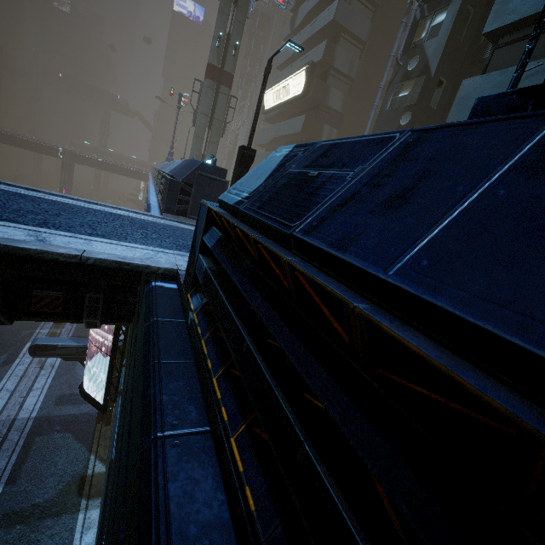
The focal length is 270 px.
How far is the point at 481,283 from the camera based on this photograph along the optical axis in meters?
0.70

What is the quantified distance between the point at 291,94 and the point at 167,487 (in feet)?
105

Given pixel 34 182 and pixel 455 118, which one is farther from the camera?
pixel 34 182

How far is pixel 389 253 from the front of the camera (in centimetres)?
95

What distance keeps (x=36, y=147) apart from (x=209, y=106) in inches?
1610

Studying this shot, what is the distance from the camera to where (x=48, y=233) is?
4121 mm

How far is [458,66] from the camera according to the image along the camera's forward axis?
1342cm

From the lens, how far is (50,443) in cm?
1285

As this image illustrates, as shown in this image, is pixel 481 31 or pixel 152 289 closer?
pixel 152 289

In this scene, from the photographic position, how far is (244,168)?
10414 millimetres

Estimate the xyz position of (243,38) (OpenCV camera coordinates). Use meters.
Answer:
(-5.70, -46.72, 54.47)

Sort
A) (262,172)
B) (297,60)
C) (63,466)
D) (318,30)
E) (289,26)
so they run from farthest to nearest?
(289,26) > (297,60) > (318,30) > (63,466) > (262,172)

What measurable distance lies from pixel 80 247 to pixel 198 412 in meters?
3.39

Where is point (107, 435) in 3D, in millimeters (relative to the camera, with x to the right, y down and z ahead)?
(-8447, 8359, 13969)

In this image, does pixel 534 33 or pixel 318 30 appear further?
pixel 318 30

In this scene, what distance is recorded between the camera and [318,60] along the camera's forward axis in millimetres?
24156

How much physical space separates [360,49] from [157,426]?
32896 millimetres

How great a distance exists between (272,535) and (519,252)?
1.35 m

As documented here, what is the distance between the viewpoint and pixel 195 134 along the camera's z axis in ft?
74.6

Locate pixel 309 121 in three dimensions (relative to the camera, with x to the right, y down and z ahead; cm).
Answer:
(341, -1391, 2508)

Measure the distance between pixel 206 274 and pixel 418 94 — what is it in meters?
16.5

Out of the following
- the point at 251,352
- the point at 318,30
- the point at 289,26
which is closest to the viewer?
the point at 251,352

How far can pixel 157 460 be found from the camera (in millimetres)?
1573
